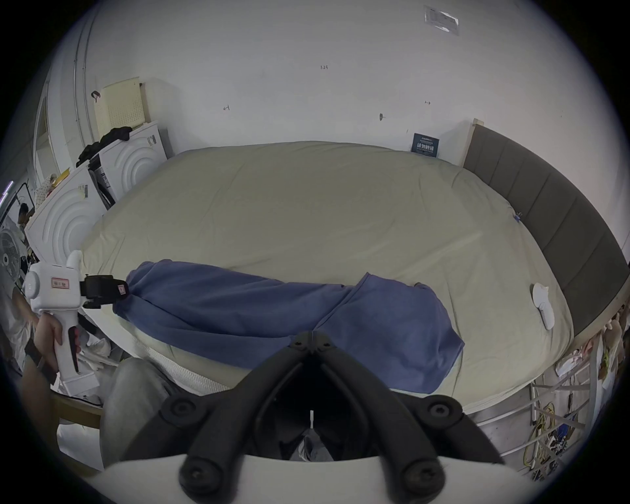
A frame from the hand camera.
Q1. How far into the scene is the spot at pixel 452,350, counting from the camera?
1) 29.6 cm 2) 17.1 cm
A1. 2

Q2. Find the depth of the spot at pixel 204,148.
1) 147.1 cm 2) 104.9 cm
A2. 2

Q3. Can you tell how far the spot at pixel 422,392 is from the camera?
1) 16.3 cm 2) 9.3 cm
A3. 1

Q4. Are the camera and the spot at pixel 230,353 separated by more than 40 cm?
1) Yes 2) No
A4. 2

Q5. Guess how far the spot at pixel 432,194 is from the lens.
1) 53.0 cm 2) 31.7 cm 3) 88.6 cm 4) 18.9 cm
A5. 1

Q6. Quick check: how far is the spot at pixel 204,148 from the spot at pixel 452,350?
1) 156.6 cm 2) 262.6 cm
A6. 1

